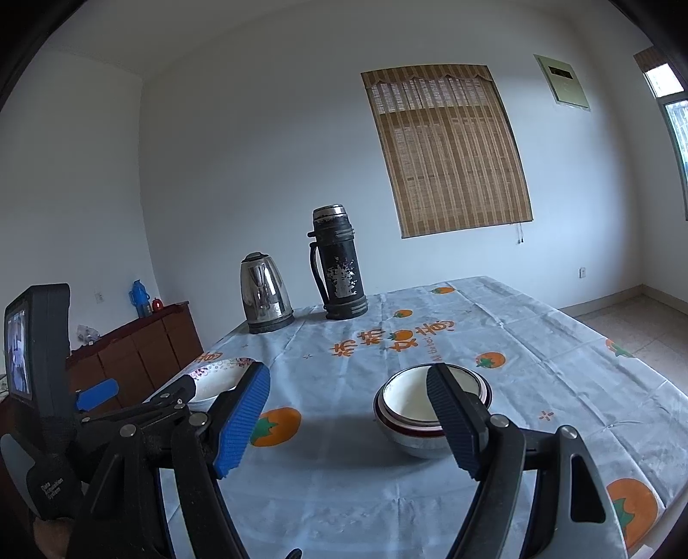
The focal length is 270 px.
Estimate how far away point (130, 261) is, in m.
2.054
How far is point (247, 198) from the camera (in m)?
2.038
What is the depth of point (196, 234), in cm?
218.4
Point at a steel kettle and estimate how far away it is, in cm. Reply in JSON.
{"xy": [268, 309], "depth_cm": 81.3}
